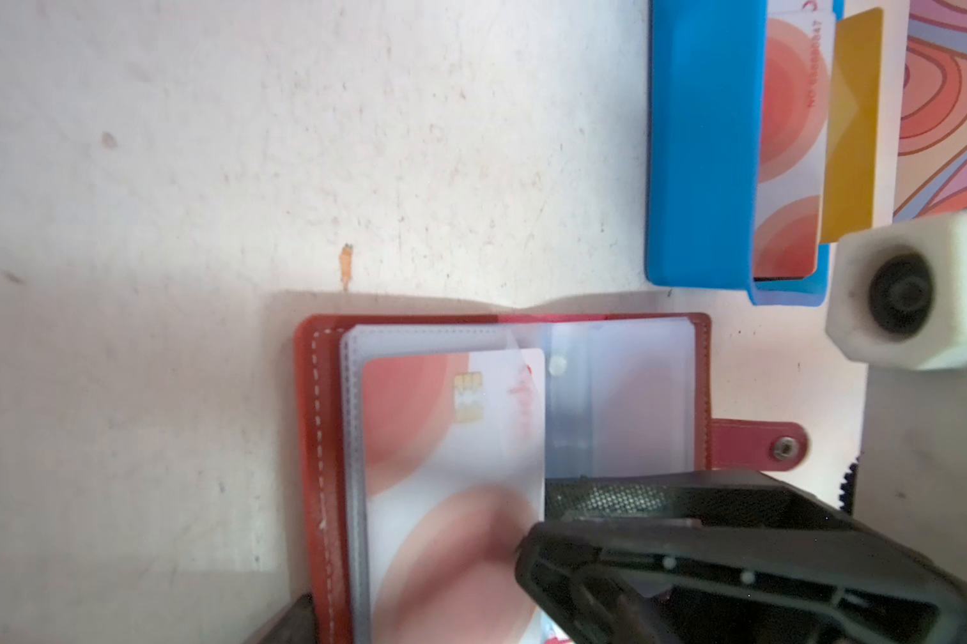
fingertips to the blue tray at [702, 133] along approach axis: 4.1in
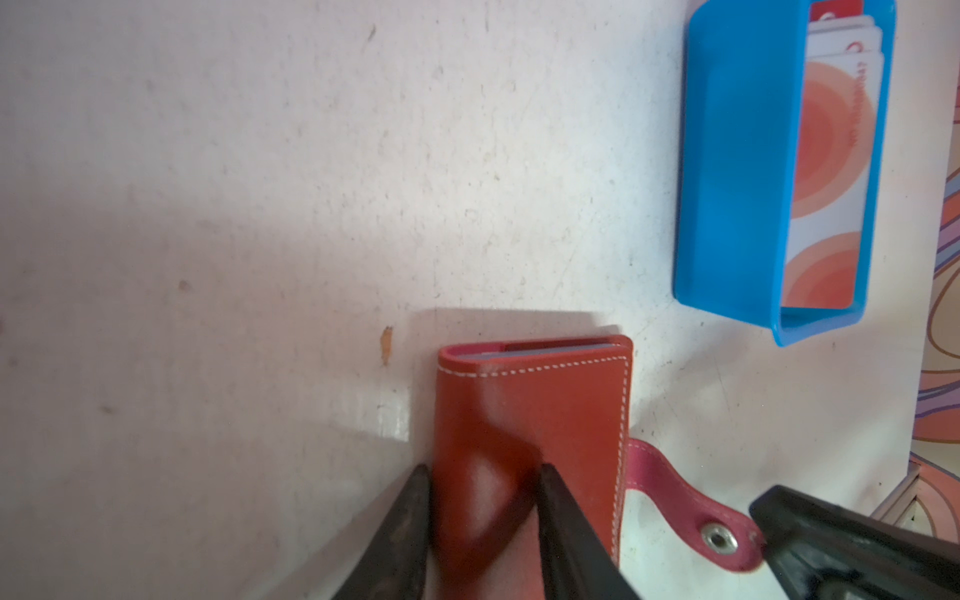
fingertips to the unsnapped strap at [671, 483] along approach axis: 0.8in
